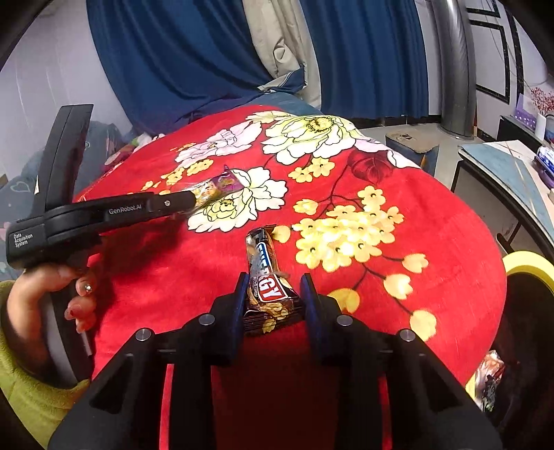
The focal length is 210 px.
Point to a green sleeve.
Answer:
[31, 391]

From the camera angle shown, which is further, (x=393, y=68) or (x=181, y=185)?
(x=393, y=68)

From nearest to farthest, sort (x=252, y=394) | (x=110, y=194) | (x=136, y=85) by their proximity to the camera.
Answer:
(x=252, y=394), (x=110, y=194), (x=136, y=85)

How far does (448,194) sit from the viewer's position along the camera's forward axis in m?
0.135

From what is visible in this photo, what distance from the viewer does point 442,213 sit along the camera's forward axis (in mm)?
126

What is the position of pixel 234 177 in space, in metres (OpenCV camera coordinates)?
(-0.047, -0.057, 0.238)

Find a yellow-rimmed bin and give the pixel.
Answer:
(530, 267)

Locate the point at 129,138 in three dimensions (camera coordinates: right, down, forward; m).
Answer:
(-1.214, -0.736, 1.350)

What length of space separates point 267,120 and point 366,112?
1682mm

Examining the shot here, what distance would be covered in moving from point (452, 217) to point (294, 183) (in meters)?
0.154

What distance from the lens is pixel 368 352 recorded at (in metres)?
0.058

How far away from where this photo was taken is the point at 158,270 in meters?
0.152

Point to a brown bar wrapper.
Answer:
(267, 284)

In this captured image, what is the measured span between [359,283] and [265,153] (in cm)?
20.6

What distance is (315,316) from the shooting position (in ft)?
0.267

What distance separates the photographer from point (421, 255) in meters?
0.112

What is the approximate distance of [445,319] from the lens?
79 millimetres

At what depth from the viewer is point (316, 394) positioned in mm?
74

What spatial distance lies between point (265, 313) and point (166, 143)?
53.1 cm

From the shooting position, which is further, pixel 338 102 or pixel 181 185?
pixel 338 102
